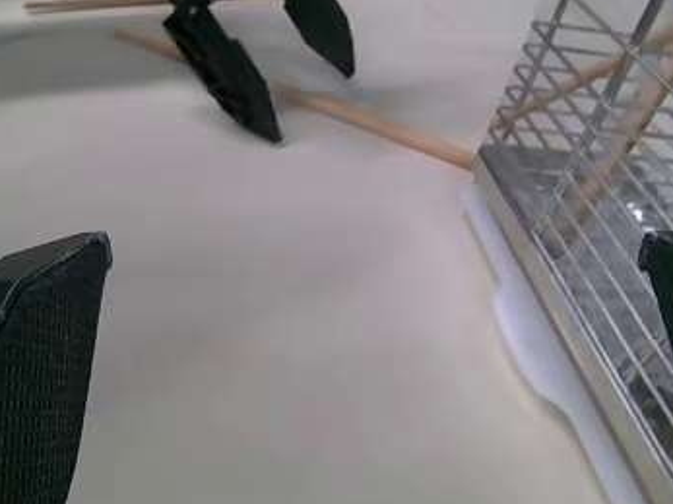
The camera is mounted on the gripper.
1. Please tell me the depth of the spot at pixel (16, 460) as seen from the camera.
about 6.8 centimeters
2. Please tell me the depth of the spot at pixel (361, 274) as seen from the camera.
about 31.5 centimeters
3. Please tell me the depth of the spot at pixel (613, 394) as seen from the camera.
about 26.4 centimeters
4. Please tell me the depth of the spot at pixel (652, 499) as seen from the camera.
about 24.2 centimeters
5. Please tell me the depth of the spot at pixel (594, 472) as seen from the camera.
about 26.6 centimeters
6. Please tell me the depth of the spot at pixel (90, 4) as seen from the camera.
about 41.9 centimeters
